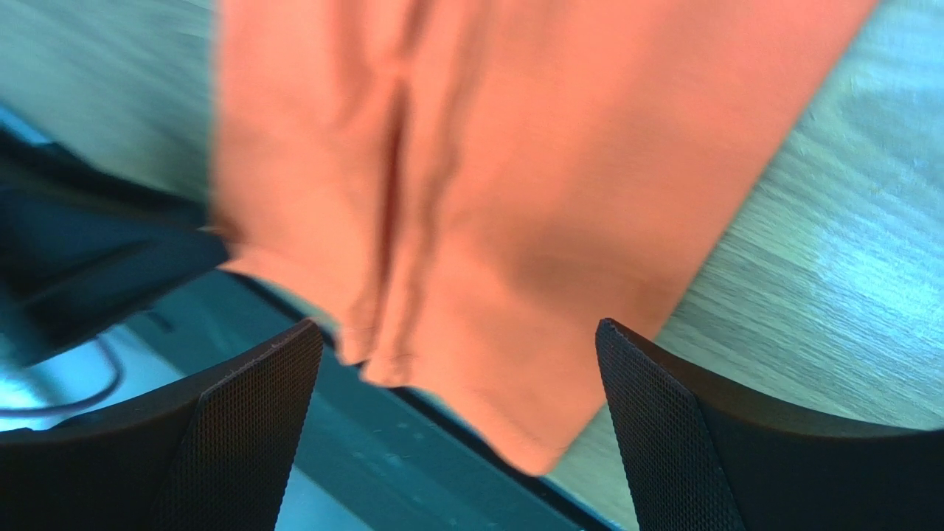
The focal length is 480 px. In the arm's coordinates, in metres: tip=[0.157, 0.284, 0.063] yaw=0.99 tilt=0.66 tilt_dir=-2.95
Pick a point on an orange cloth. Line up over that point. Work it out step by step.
Orange cloth: pixel (493, 157)
Going straight down, the gripper lands at: (519, 275)
Error right in the image ~ -0.012 m
Error up in the image ~ 0.045 m
Image right, in the arm's axes = (cos(yaw), sin(yaw)) = (cos(0.99), sin(0.99)) = (0.549, 0.836)
Image up, in the arm's axes = (-sin(yaw), cos(yaw)) = (-0.836, 0.549)
Move = error right * image right + error up * image up = -0.012 * (0.549, 0.836) + 0.045 * (-0.836, 0.549) = (-0.044, 0.015) m
Target = tip + move = (0.157, 0.284) + (-0.044, 0.015) = (0.113, 0.299) m
Length of the move = sqrt((-0.044)**2 + 0.015**2) = 0.046 m
Lined up before moving (within 0.02 m)? 0.046 >= 0.02, so no
